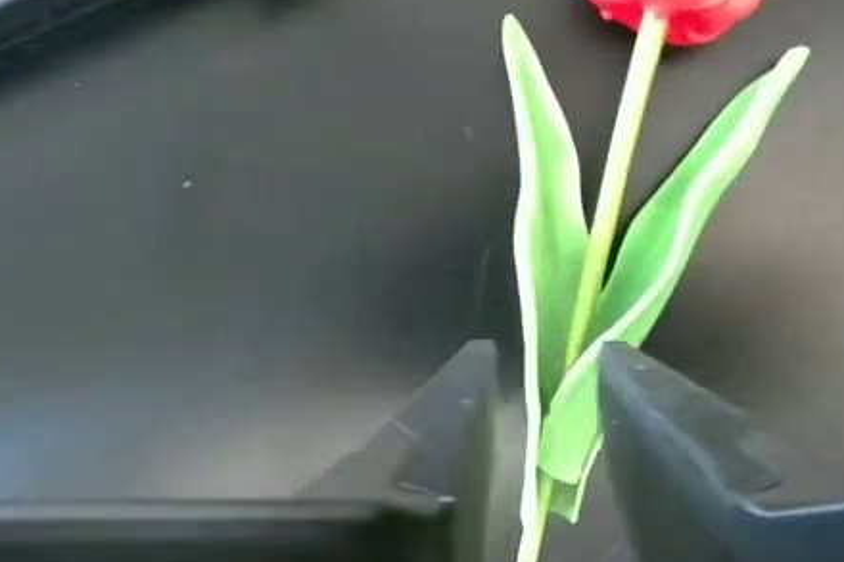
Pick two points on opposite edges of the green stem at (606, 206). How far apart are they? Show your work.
Real size ≈ 6.7 cm
Edges: (565, 369), (656, 14)
Size in pixels = √((656 - 565)² + (369 - 14)²) = 366 px
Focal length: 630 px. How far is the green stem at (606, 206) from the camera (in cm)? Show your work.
Distance = focal length · real size / size in pixels = 630 · 6.7 / 366 = 11.5 cm
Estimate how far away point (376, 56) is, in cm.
13.7
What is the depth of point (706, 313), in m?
0.135
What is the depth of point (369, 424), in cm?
14.5
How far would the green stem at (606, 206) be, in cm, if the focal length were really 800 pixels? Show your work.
Distance = focal length · real size / size in pixels = 800 · 6.7 / 366 = 14.6 cm
